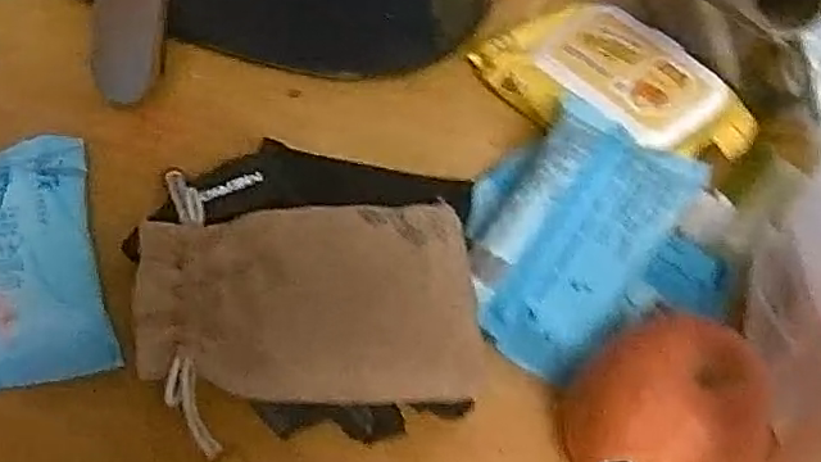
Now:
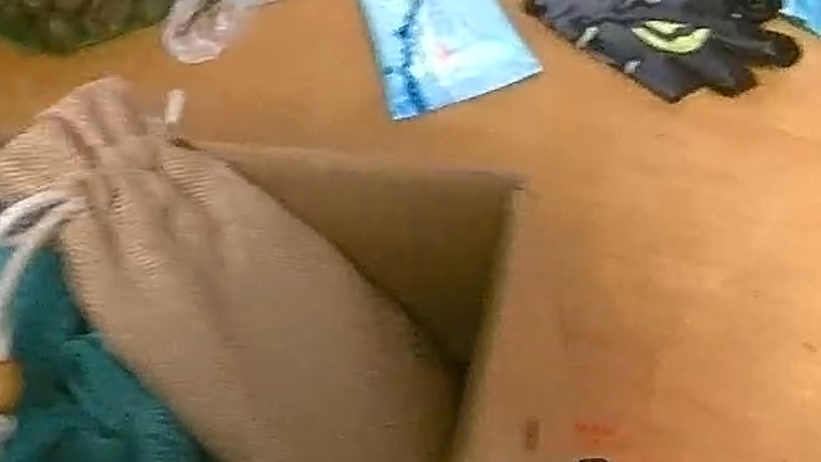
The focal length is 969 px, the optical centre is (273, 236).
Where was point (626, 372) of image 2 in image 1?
out of view
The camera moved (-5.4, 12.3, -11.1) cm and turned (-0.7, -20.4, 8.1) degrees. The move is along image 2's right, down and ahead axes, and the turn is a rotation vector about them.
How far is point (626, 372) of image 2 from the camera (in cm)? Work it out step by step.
Match in image 1: out of view, so can't triangulate
Depth ≈ 35.6 cm
